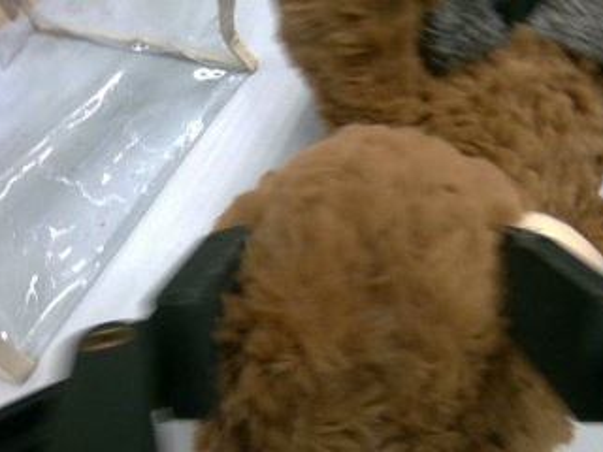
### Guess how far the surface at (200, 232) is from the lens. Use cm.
Roughly 24.1 cm

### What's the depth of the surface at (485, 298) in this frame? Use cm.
Roughly 8.2 cm

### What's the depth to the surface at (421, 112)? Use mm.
Roughly 157 mm

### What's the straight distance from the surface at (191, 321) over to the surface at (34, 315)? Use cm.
Roughly 19.6 cm

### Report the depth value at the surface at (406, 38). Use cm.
Roughly 15.1 cm

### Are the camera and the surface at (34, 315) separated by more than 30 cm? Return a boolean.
False

